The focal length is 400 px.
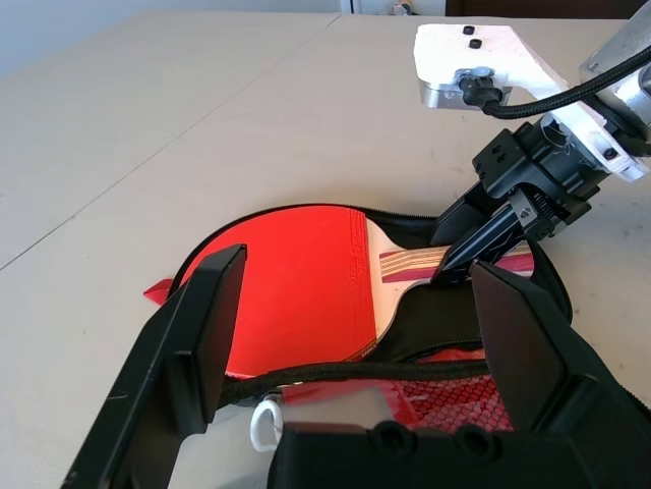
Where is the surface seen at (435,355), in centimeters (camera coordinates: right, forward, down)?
(6.6, 23.7, 6.4)

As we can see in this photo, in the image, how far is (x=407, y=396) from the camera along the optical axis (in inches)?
8.56

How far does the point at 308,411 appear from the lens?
229 millimetres

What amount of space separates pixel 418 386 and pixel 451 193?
7.22 inches

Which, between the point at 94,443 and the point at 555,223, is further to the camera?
the point at 555,223

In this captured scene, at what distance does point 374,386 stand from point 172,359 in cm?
17.3

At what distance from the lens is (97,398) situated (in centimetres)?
25.3

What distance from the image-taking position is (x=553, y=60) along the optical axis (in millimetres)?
492

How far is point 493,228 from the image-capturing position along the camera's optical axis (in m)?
0.244

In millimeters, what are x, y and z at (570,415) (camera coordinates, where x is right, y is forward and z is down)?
(50, 80, 34)

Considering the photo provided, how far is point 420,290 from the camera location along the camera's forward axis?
0.892 ft

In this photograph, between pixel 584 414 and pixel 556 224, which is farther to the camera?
pixel 556 224

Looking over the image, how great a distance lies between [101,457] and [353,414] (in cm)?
18.2

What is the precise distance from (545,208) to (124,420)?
227 mm

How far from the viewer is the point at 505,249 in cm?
25.1

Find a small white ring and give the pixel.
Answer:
[264, 423]

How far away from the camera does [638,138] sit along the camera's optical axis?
7.63 inches
